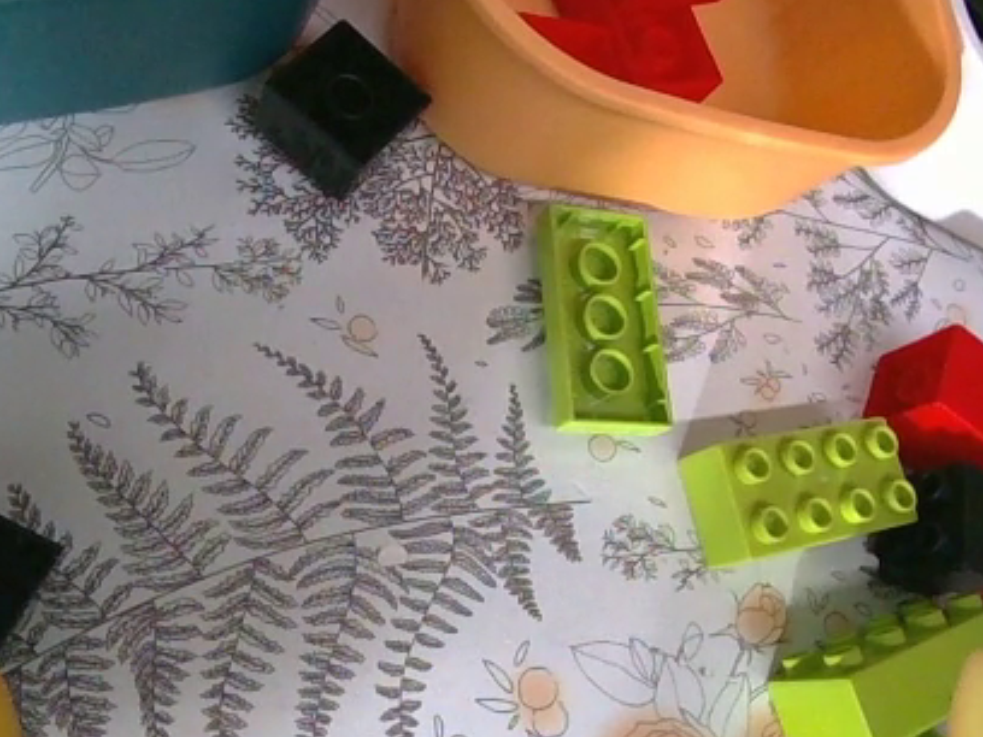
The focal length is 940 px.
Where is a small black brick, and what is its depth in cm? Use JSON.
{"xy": [943, 521], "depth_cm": 26.3}
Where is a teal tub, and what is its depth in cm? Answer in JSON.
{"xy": [44, 18], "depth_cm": 17.5}
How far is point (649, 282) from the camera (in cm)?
26.7
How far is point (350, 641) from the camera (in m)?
0.216
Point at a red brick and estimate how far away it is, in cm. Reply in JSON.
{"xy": [964, 388], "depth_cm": 27.5}
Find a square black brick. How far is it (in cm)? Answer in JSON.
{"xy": [340, 99], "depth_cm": 23.5}
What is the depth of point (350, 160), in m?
0.230
